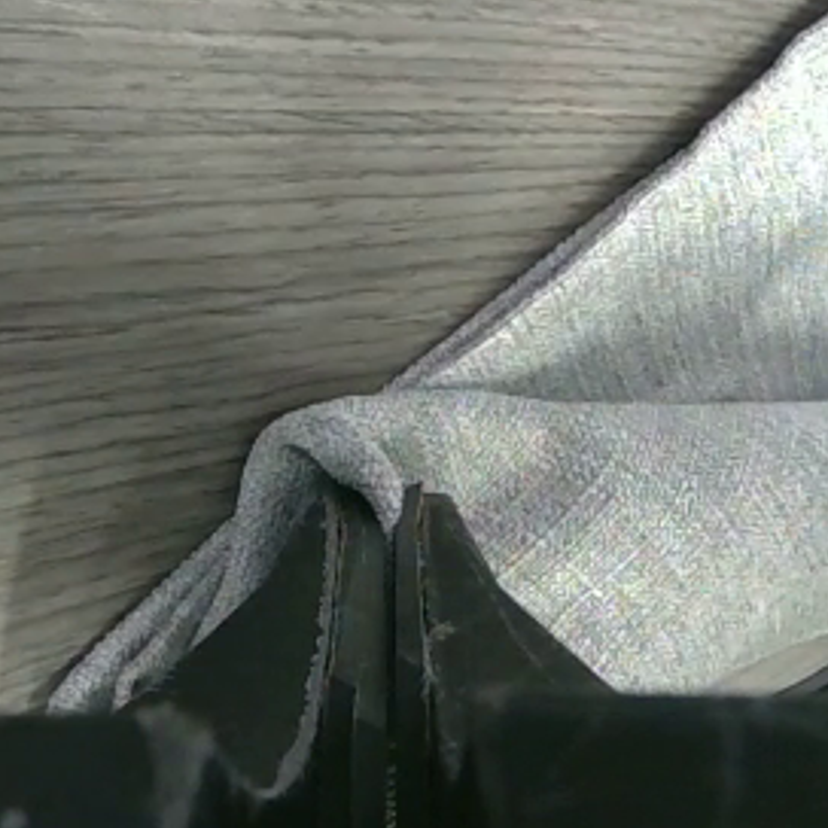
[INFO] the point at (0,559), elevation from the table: 0.000 meters
